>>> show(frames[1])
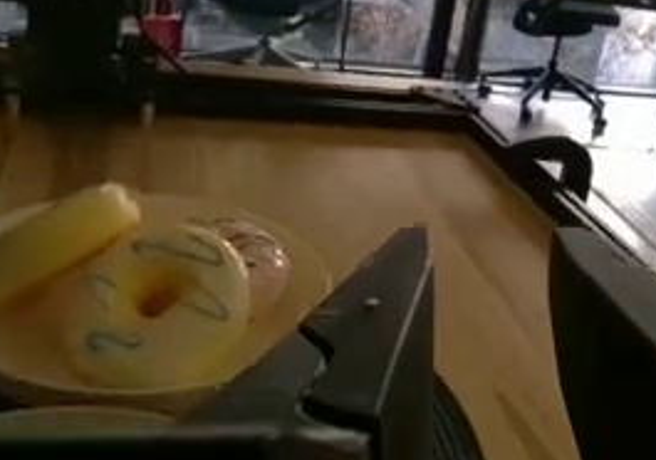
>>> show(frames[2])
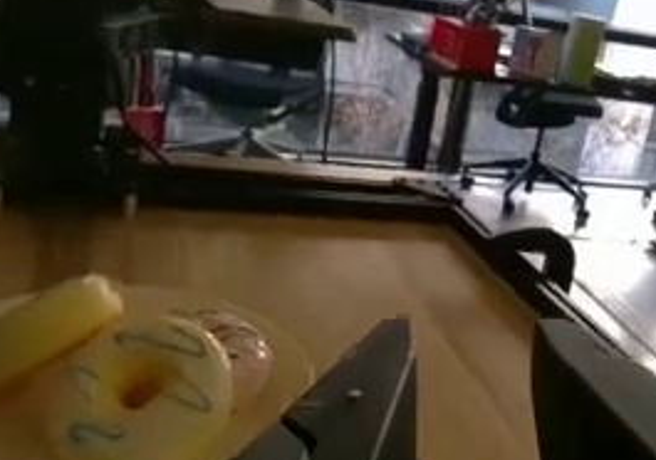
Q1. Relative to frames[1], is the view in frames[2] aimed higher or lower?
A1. Higher.

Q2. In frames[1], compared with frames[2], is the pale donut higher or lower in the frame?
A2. Higher.

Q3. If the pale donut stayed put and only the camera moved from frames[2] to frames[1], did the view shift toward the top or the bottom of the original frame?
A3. The bottom.

